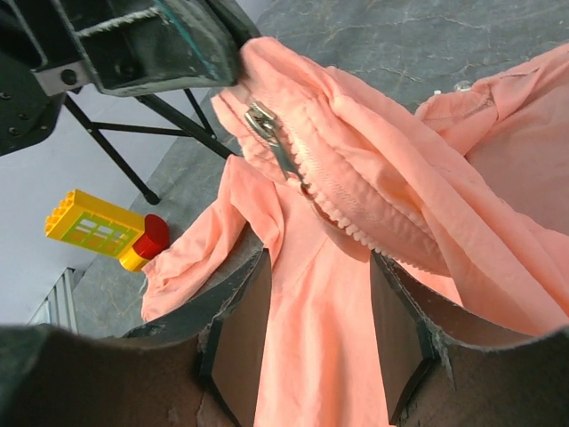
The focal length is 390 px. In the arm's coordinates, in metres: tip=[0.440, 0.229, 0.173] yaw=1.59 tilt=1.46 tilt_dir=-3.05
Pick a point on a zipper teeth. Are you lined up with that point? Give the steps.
Zipper teeth: at (299, 149)
Spot straight below the gripper: (452, 338)
Offset right in the image ≈ 0.021 m, after correcting for the viewing angle (in raw pixels, the point is left of the landing spot)
Offset up in the image ≈ 0.016 m
Image right, in the arm's axes = (cos(yaw), sin(yaw)) = (cos(1.59), sin(1.59)) = (-0.019, 1.000)
Image up, in the arm's axes = (-sin(yaw), cos(yaw)) = (-1.000, -0.019)
Move = offset right × image right + offset up × image up = 0.021 × (-0.019, 1.000) + 0.016 × (-1.000, -0.019) = (-0.016, 0.021) m
Goal = tip + move = (0.440, 0.229) + (-0.016, 0.021) = (0.424, 0.250) m
Length of the move = √((-0.016)² + 0.021²) = 0.026 m
Lined up (within 0.02 m)? 0.026 ≥ 0.02, so no
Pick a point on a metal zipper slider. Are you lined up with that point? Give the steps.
Metal zipper slider: at (259, 116)
Spot straight below the gripper: (452, 338)
Offset right in the image ≈ 0.012 m, after correcting for the viewing angle (in raw pixels, the point is left of the landing spot)
Offset up in the image ≈ 0.026 m
Image right, in the arm's axes = (cos(yaw), sin(yaw)) = (cos(1.59), sin(1.59)) = (-0.019, 1.000)
Image up, in the arm's axes = (-sin(yaw), cos(yaw)) = (-1.000, -0.019)
Move = offset right × image right + offset up × image up = 0.012 × (-0.019, 1.000) + 0.026 × (-1.000, -0.019) = (-0.026, 0.012) m
Goal = tip + move = (0.440, 0.229) + (-0.026, 0.012) = (0.414, 0.241) m
Length of the move = √((-0.026)² + 0.012²) = 0.029 m
Lined up (within 0.02 m)? 0.029 ≥ 0.02, so no
